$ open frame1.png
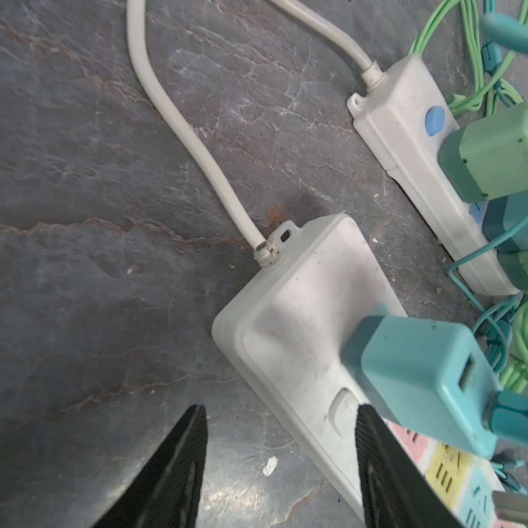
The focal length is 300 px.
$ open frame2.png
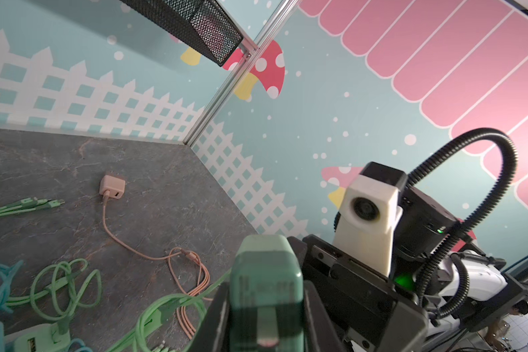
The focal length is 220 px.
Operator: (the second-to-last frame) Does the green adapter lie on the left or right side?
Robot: Right.
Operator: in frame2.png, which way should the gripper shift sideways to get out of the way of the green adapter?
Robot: Right.
